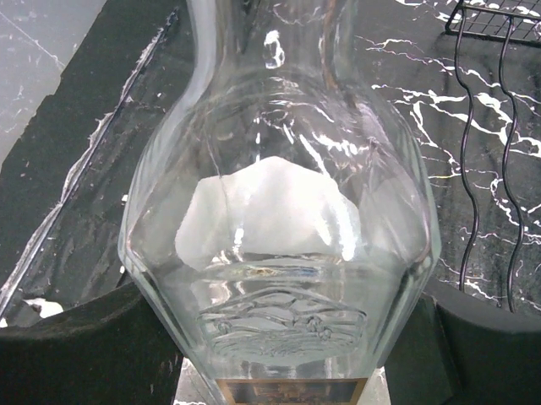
Input: Does the point at 511,54 sit beyond the 200 mm mark from the camera? (yes/no)
Output: yes
Input: Range to the point at 8,315? Use a full sentence.
Output: The camera is separated from the point at 8,315 by 254 mm.
Input: What depth does the camera see the point at 146,313 at? Use a full sentence.
Output: The depth at the point at 146,313 is 96 mm.
Input: Can you tell if the point at 84,272 is more than 500 mm away from the camera? (yes/no)
Output: no
Input: Please compare the point at 11,51 and the point at 20,324 and say which is nearer to the camera. Use a full sentence.
Output: The point at 11,51 and the point at 20,324 differ in depth, and the closer of them is the point at 20,324.
Input: What depth does the camera see the point at 67,57 at? Use a full sentence.
Output: Along the camera's viewing axis, the point at 67,57 is 310 mm out.
Input: What's the spatial distance between the point at 20,324 and the point at 67,57? Use a full sentence.
Output: A straight line from the point at 20,324 to the point at 67,57 would be 209 mm long.
